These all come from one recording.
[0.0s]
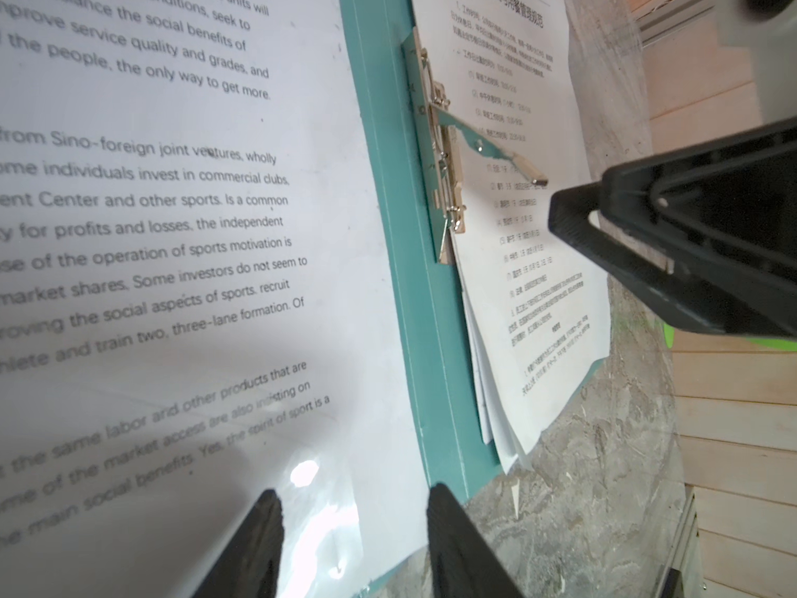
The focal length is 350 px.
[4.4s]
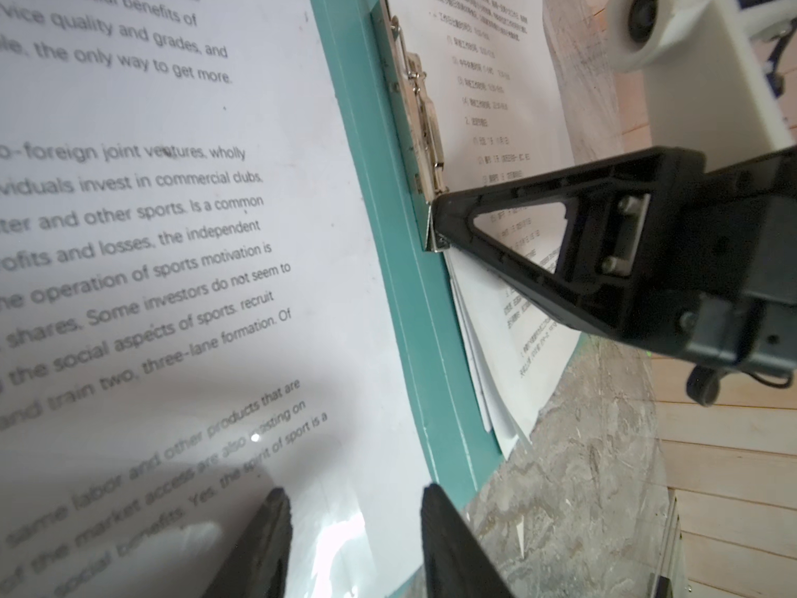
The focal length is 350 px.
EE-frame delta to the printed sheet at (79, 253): 6 cm left / 6 cm up / 1 cm forward
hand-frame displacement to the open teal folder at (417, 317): 3 cm right / 2 cm up / 7 cm forward
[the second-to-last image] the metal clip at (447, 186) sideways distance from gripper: 5 cm right
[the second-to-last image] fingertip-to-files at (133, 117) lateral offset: 6 cm left
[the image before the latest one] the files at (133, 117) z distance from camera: 9 cm
